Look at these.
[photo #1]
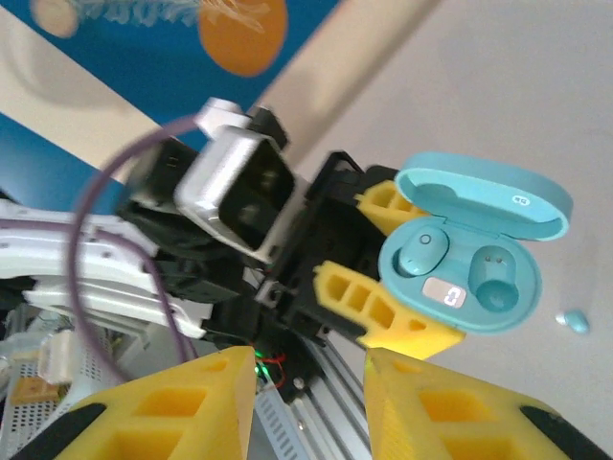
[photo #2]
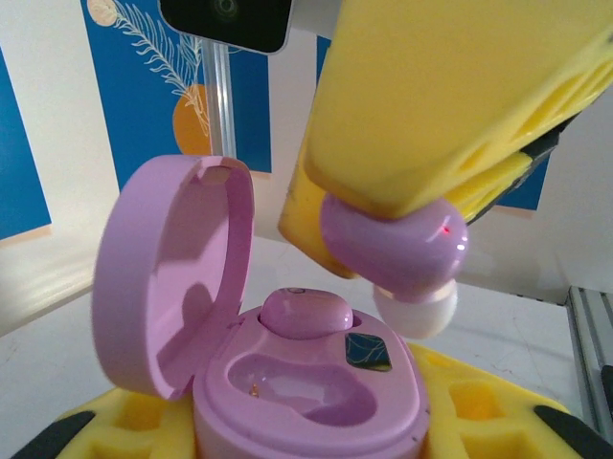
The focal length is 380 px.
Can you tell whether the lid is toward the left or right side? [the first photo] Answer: Right.
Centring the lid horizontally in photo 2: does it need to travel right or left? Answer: Right.
